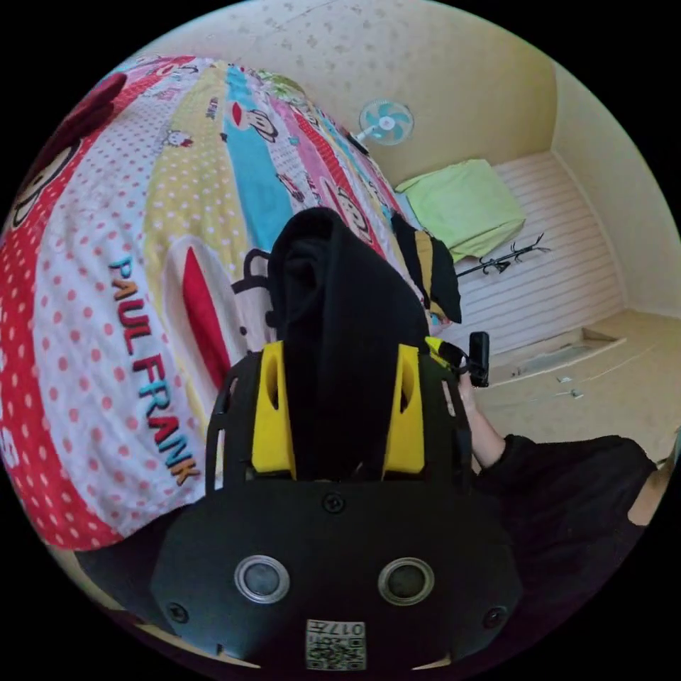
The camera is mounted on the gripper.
Q: Less than 60 cm between the lens and the spot at pixel column 512, row 330?
[A] Yes [B] No
A: B
Q: How far is the spot at pixel column 244, row 335 beyond the spot at pixel column 195, row 379 as seen from the camera?
[A] 3.5 cm [B] 7.7 cm
A: A
Q: Does the spot at pixel column 191, row 381 sit beyond the 4.3 cm mark from the camera?
[A] Yes [B] No
A: A
Q: camera to the spot at pixel column 447, row 338 distance pls
[A] 561.2 cm [B] 113.4 cm [C] 329.3 cm [D] 193.2 cm
A: D
Q: Along the viewing direction, how far away is the spot at pixel column 433, row 295?
[A] 116.3 cm [B] 247.7 cm [C] 54.6 cm [D] 25.7 cm
A: C
Q: Depth estimate for the spot at pixel column 513, row 262, please.
[A] 70.3 cm [B] 247.8 cm [C] 465.2 cm [D] 132.0 cm
A: D
Q: How far is the spot at pixel column 244, row 335 away from the spot at pixel column 447, row 338?
[A] 28.5 cm [B] 109.5 cm [C] 214.5 cm [D] 55.9 cm
A: C
